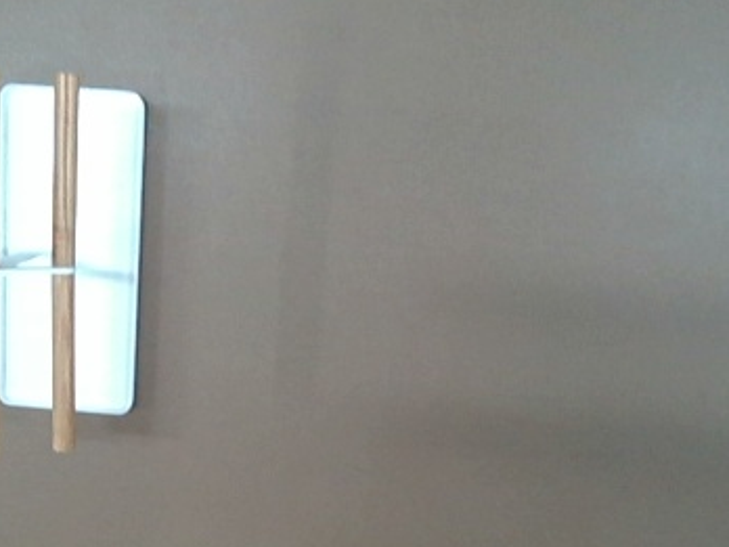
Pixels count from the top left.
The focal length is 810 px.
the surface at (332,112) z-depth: 596 millimeters
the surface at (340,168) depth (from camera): 601 millimeters
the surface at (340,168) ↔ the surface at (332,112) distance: 41 millimeters
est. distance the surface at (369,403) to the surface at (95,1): 356 millimeters
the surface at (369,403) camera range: 620 millimeters
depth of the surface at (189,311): 606 millimeters
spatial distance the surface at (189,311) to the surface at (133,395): 79 millimeters
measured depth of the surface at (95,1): 580 millimeters
